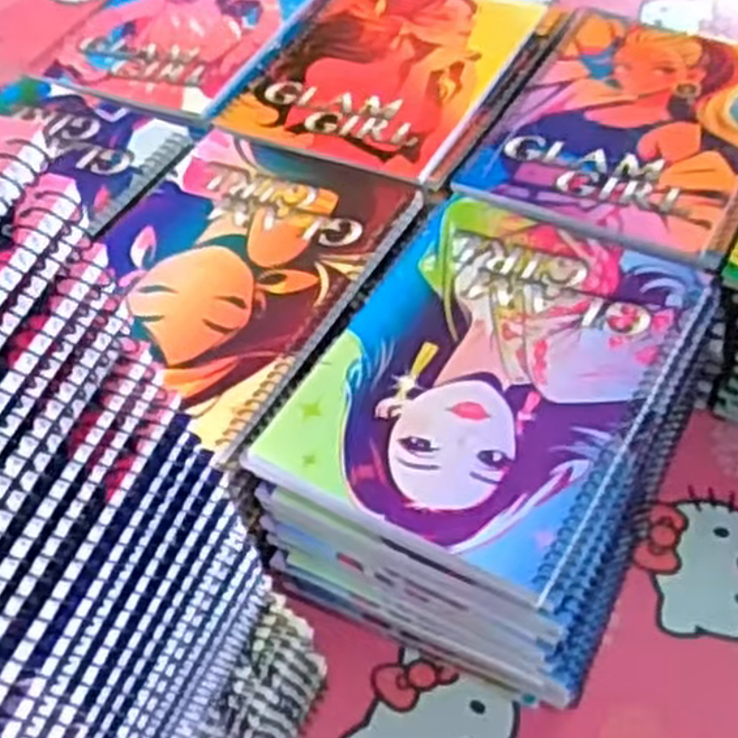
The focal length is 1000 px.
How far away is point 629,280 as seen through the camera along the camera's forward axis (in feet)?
1.662

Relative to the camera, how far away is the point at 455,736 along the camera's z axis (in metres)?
0.488

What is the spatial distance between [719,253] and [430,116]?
0.643ft

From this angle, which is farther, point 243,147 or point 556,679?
point 243,147

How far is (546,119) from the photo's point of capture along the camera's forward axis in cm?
59.7

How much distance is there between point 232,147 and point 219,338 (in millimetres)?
154

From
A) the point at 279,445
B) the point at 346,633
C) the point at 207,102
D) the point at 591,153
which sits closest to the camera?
the point at 279,445

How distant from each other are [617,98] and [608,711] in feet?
1.146

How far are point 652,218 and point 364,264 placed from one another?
0.157 m

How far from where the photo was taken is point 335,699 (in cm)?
50.1

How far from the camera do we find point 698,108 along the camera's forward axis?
593mm

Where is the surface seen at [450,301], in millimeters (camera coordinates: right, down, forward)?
(42, -34, 510)

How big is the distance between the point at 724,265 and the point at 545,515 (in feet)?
0.572

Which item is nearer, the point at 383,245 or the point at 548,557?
the point at 548,557

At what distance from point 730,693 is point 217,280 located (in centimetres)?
33.1

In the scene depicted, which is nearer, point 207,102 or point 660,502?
point 660,502

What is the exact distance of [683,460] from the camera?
572 millimetres

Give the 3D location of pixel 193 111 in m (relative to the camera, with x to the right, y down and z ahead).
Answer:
(-0.112, -0.165, 0.634)

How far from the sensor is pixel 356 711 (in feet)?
1.633

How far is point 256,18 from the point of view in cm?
69.9

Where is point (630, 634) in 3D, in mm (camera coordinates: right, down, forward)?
(132, 134, 511)

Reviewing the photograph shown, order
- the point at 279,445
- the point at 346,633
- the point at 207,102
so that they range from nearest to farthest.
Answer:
the point at 279,445
the point at 346,633
the point at 207,102

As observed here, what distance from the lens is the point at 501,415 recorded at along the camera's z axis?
464 millimetres
